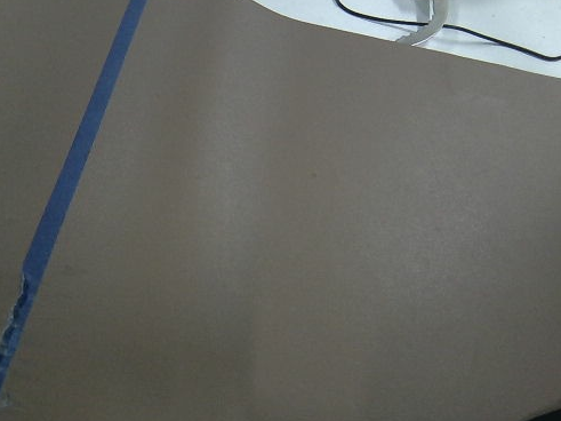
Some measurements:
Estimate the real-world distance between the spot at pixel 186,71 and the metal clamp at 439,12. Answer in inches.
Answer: approximately 12.1 inches
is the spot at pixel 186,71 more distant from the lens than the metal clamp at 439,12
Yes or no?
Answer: no
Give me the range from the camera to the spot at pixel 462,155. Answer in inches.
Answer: approximately 12.3 inches
